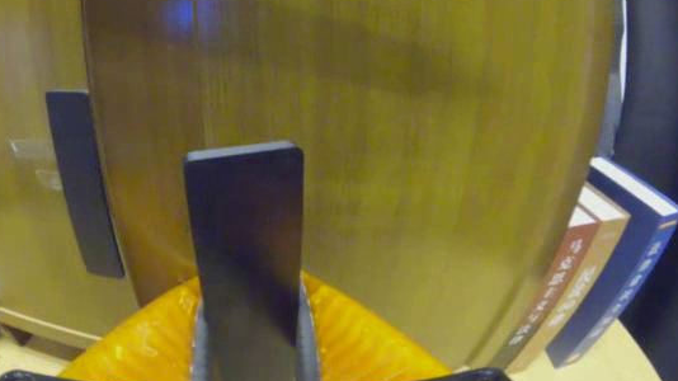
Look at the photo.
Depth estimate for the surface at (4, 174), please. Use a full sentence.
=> From where the picture was taken, the surface at (4, 174) is about 235 mm away.
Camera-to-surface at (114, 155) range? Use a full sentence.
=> Along the camera's viewing axis, the surface at (114, 155) is 127 mm out.
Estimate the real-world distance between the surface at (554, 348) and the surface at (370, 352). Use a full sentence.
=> Between the surface at (554, 348) and the surface at (370, 352), the distance is 524 mm.
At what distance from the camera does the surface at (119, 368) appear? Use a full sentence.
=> The range from the camera to the surface at (119, 368) is 81 mm.
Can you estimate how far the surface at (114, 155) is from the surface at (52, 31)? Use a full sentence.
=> As the crow flies, the surface at (52, 31) to the surface at (114, 155) is 142 mm.
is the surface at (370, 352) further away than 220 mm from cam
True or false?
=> False.
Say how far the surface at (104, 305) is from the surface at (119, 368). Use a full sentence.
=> The vector from the surface at (104, 305) to the surface at (119, 368) has a length of 303 mm.
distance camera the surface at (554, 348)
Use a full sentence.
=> Seen from the camera, the surface at (554, 348) lies at a depth of 473 mm.
